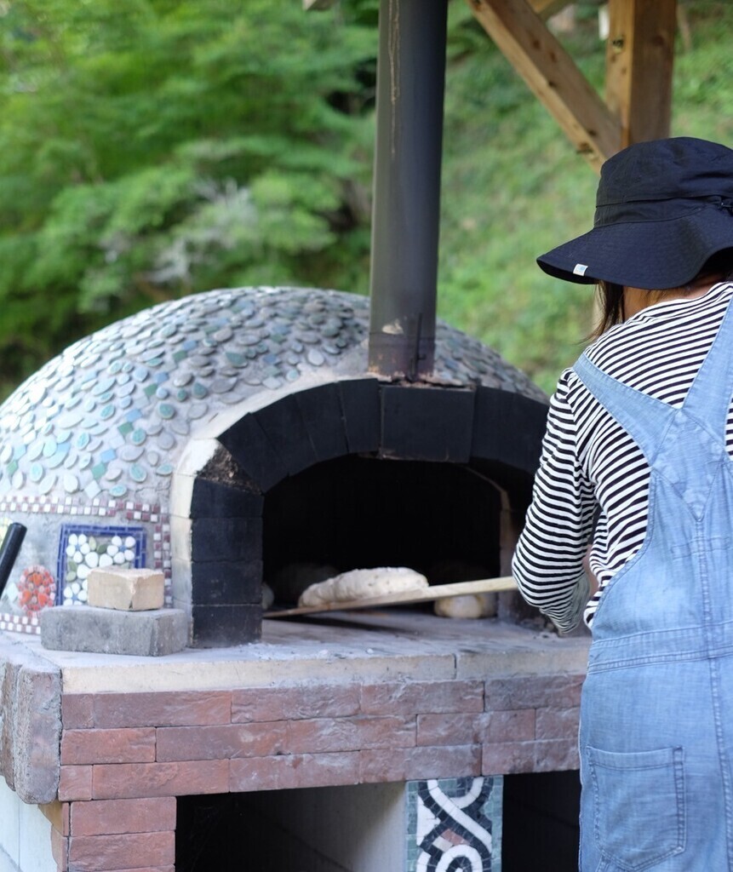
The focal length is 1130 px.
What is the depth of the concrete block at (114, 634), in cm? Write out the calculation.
Opposite edges: (39, 628), (189, 633)
Actual span ≈ 37.1 cm
Apparent span = √((189 - 39)² + (633 - 628)²) = 150 px
Distance = focal length × actual span / apparent span = 1130 × 37.1 / 150 = 279.5 cm
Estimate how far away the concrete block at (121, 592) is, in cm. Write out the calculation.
Opposite edges: (86, 587), (164, 592)
Actual span ≈ 19.4 cm
Apparent span = √((164 - 86)² + (592 - 587)²) = 78 px
Distance = focal length × actual span / apparent span = 1130 × 19.4 / 78 = 281.1 cm
